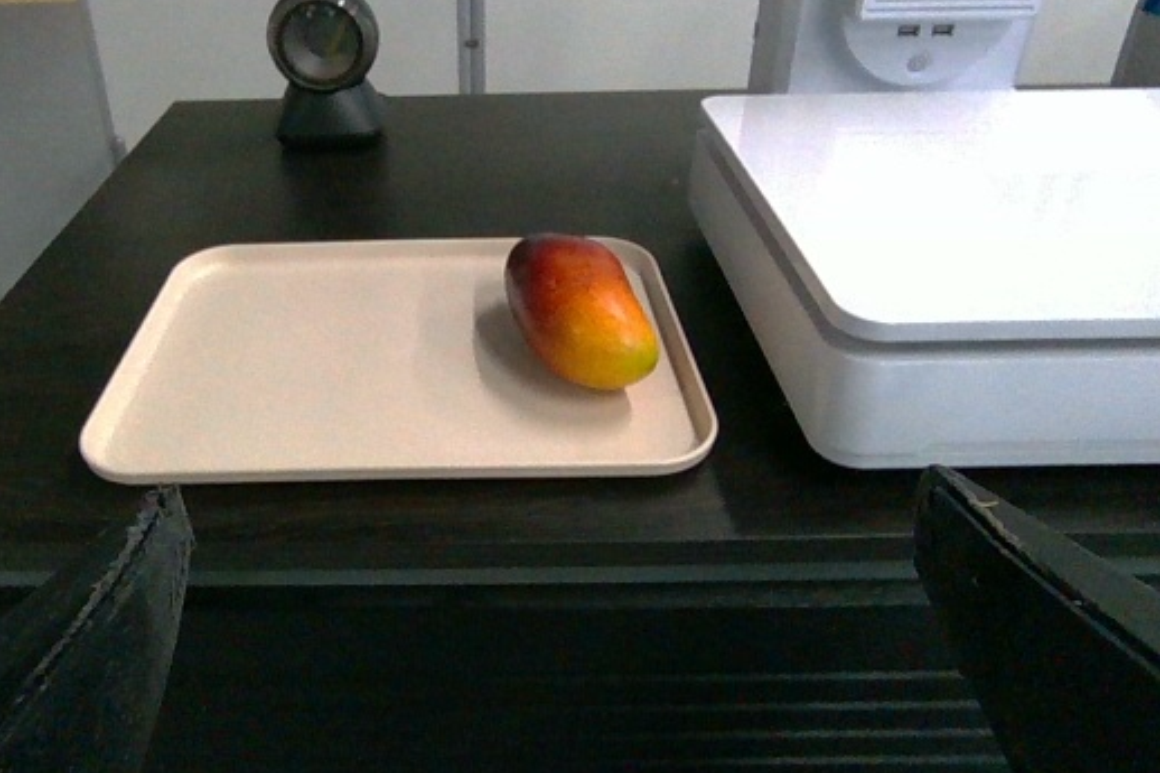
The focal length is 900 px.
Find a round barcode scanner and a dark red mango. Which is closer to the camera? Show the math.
Round barcode scanner: at (328, 59), depth ≈ 75.2 cm
Dark red mango: at (581, 312), depth ≈ 44.2 cm
Comparison: 44.2 < 75.2
Answer: dark red mango
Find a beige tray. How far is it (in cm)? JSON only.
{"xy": [332, 379], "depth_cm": 48.4}
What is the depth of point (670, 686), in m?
0.413
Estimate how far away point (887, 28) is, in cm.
63.3
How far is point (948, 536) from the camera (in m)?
0.095
